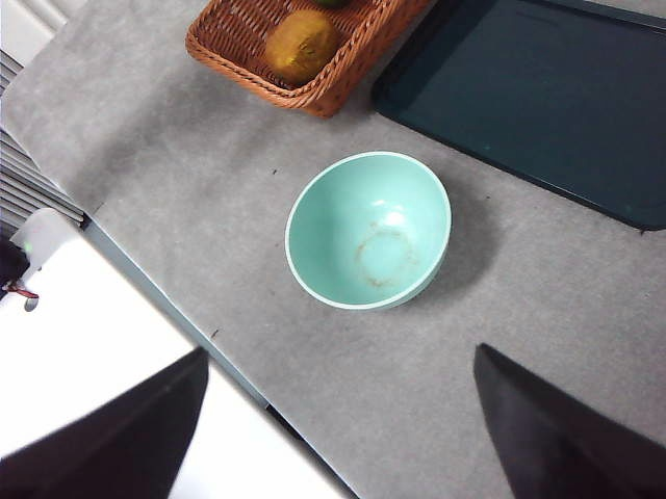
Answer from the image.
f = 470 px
(1) Pixel [407, 30] is how far from the camera?
Solution: Pixel [407, 30] sits about 455mm away.
(2) The basket @ [357, 54] is how far from the camera?
Solution: The basket @ [357, 54] sits about 384mm away.
(3) Pixel [218, 41] is how far from the camera?
Solution: Pixel [218, 41] sits about 489mm away.
(4) Pixel [369, 306] is how far from the camera?
Solution: Pixel [369, 306] sits about 290mm away.
(5) Pixel [343, 98] is how far from the camera?
Solution: Pixel [343, 98] sits about 436mm away.
(6) Pixel [293, 428] is how far from the camera?
Solution: Pixel [293, 428] sits about 347mm away.
(7) what's the real distance pixel [293, 428] to the basket @ [357, 54]
Solution: I'd say 298mm.
(8) Please determine how far apart pixel [515, 78] and pixel [369, 306] are.
Solution: I'd say 237mm.
